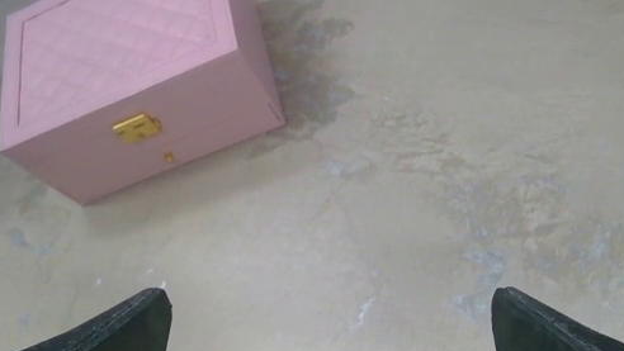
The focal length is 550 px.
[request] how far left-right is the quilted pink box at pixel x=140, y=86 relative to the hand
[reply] left: 156mm
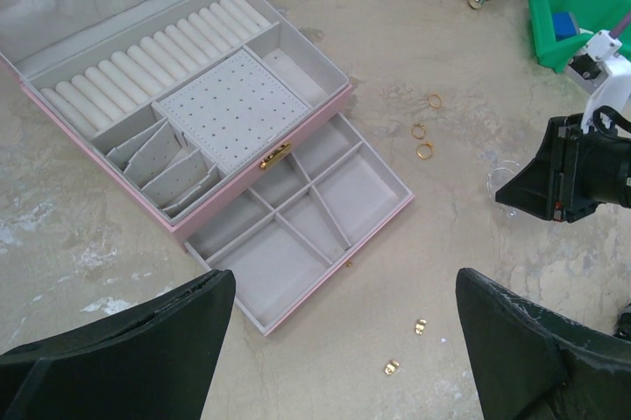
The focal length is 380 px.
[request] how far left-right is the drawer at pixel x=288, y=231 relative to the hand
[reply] left: 70mm
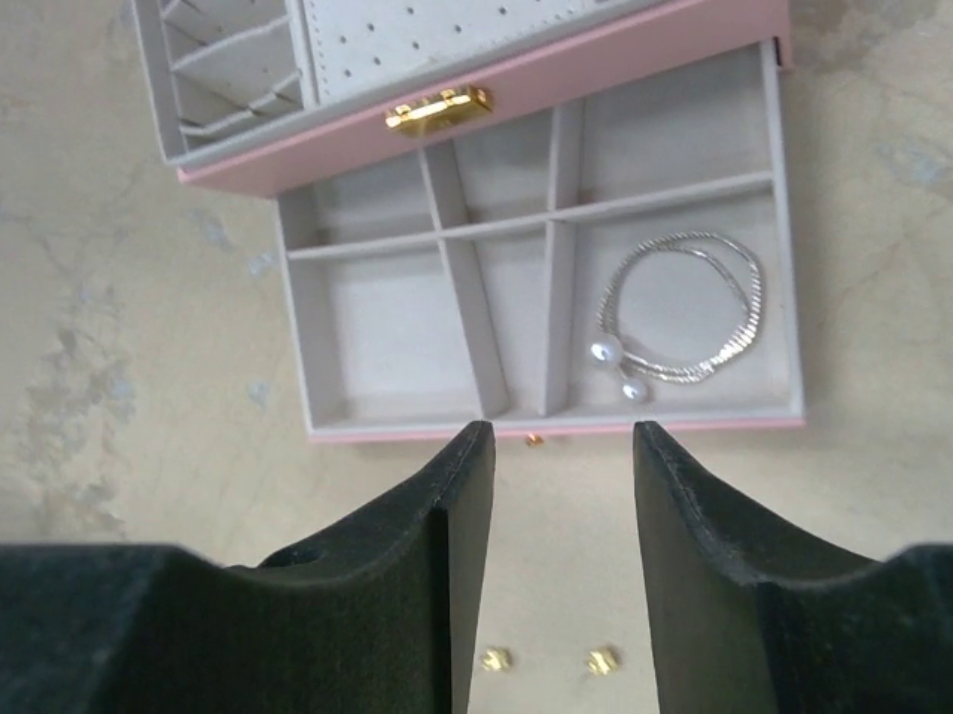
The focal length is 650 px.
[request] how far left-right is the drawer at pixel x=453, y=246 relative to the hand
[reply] left: 46mm
